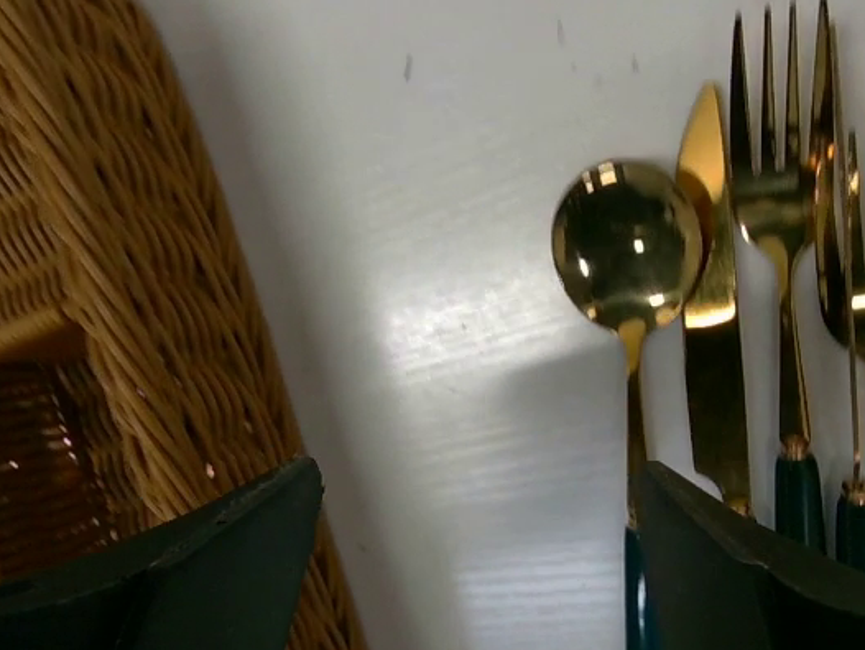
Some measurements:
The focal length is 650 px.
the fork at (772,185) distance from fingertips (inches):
4.0
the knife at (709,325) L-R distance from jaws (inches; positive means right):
2.5
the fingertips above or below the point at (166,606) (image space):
above
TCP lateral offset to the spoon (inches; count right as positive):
1.5
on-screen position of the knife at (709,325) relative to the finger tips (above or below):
above
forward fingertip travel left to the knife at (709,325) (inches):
1.8
